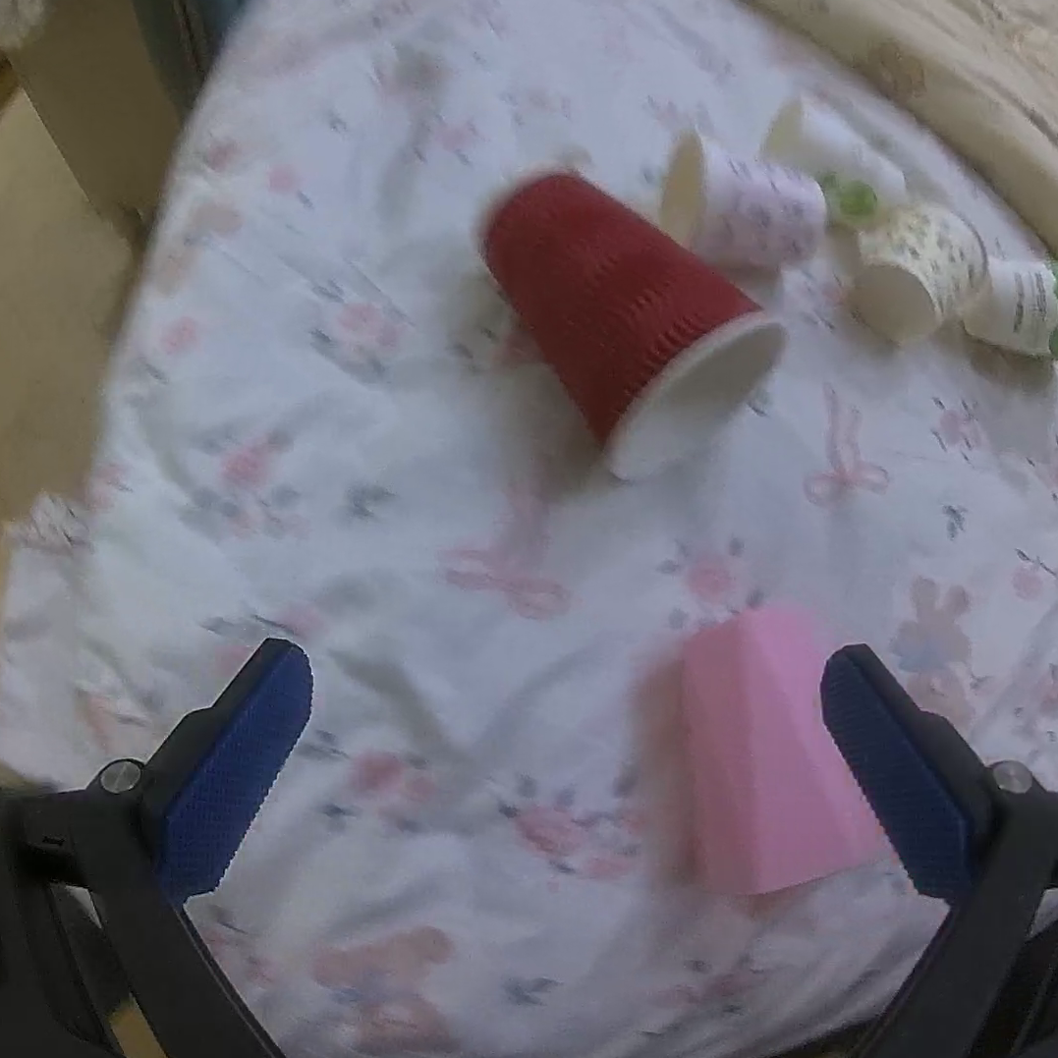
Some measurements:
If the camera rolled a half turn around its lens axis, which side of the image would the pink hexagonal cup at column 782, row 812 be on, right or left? Left.
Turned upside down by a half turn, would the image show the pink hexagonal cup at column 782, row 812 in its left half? Yes.
